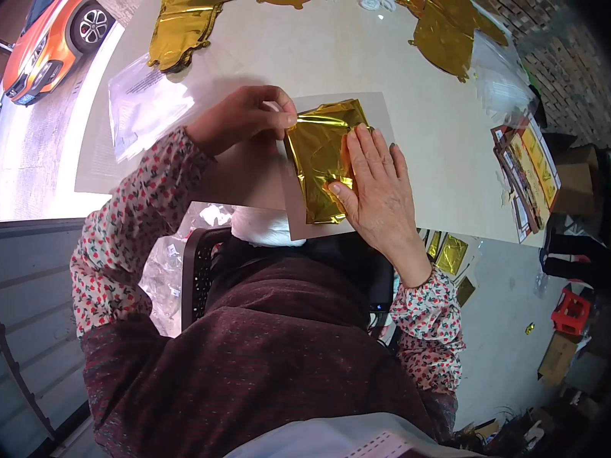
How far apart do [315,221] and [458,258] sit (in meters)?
0.796

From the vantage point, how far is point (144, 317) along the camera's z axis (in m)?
0.204

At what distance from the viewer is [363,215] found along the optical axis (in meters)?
0.272

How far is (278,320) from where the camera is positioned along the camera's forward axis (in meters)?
0.278

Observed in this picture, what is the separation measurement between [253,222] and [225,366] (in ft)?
1.032

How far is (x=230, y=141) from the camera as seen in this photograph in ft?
0.779

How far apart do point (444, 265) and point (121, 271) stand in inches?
38.38

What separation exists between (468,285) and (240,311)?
0.962 m

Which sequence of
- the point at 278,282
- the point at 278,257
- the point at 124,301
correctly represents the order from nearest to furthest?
the point at 124,301
the point at 278,282
the point at 278,257

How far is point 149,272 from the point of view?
113.0cm

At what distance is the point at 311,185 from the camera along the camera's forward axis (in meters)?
0.280

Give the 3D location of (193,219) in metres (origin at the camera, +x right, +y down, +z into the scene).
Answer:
(-0.568, -0.048, 1.095)

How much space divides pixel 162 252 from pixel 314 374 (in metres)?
1.204

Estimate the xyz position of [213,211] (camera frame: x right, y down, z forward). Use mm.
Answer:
(-444, -85, 1076)

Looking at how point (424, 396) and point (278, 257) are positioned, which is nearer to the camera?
point (424, 396)

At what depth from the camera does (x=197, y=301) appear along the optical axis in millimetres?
451

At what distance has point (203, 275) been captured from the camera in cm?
47.7

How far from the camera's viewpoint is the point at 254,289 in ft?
1.196

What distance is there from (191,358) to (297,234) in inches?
7.76

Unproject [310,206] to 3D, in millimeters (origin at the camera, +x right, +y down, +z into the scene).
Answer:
(6, -27, 283)

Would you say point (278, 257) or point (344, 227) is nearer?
point (344, 227)

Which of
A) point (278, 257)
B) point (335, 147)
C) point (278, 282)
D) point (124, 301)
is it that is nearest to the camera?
point (124, 301)

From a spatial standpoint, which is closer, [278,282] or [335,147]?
[335,147]
